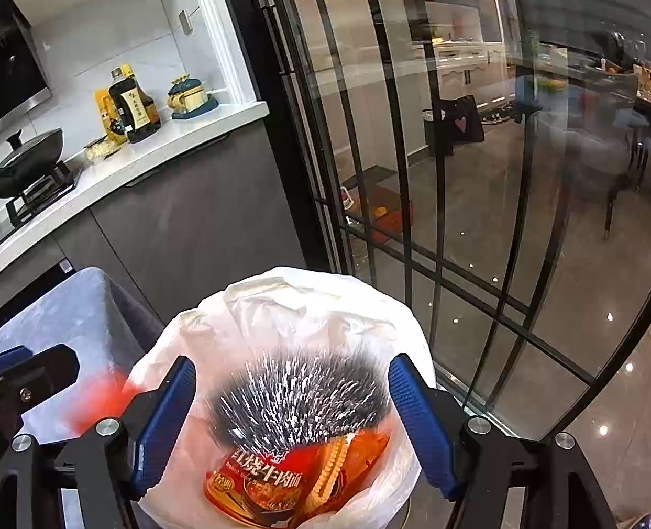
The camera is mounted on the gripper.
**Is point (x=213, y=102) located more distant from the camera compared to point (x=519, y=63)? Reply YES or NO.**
YES

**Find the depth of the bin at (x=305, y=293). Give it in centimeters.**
29.8

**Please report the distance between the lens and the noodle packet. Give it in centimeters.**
21.2

